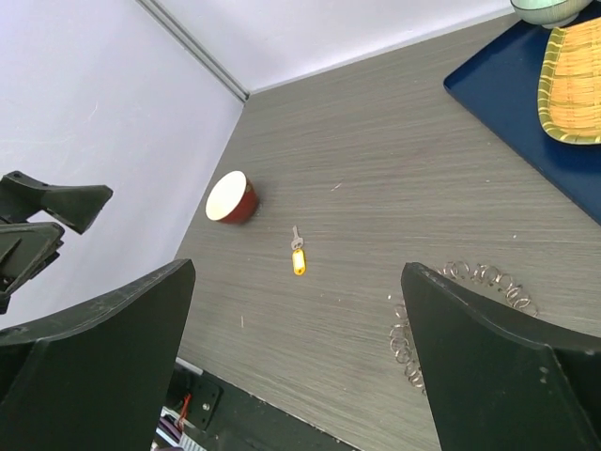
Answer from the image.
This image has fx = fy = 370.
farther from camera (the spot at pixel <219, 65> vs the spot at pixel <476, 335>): The spot at pixel <219, 65>.
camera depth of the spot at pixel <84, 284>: 31.4 inches.
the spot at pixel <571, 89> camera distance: 18.2 inches.
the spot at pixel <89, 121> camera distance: 31.5 inches.
